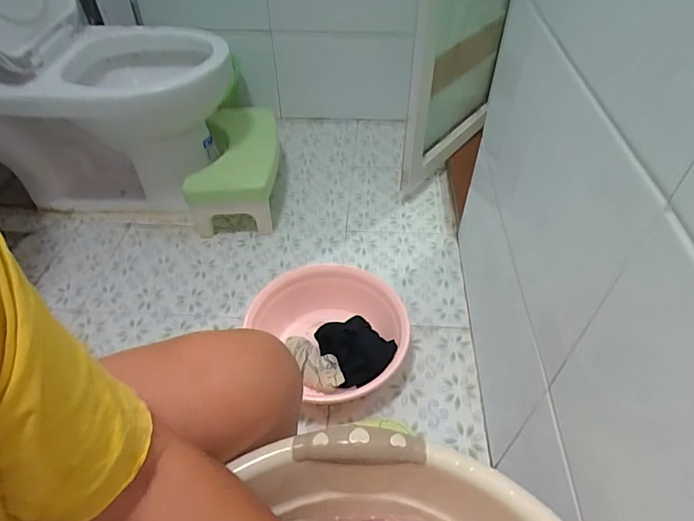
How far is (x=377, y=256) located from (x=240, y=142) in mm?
573

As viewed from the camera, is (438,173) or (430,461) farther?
(438,173)

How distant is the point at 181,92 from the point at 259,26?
637 mm

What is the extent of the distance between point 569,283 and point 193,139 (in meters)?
1.024

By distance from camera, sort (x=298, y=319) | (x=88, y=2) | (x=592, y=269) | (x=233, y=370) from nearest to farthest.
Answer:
1. (x=233, y=370)
2. (x=592, y=269)
3. (x=298, y=319)
4. (x=88, y=2)

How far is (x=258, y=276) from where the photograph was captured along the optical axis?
3.834 feet

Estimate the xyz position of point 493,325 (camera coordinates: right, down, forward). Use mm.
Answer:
(316, 140, 982)

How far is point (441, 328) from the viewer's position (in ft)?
3.325

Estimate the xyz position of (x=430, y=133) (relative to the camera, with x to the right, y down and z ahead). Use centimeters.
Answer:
(22.6, -34.4, 124.0)

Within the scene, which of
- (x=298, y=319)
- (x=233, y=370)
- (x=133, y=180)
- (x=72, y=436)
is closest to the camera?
(x=72, y=436)

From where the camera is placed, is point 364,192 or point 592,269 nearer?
point 592,269

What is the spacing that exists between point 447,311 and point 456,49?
2.091ft

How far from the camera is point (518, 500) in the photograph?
1.223 ft

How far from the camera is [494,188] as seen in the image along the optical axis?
3.668 ft

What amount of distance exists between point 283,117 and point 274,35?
31.0cm

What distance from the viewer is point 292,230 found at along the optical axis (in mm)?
1280

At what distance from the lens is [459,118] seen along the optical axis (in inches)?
52.31

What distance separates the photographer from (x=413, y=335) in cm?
100.2

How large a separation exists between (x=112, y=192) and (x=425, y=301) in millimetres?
990

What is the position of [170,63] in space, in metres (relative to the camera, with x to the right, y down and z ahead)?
(-0.525, -0.583, 1.352)

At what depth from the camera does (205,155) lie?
52.03 inches

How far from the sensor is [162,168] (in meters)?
1.277

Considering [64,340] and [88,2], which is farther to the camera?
[88,2]
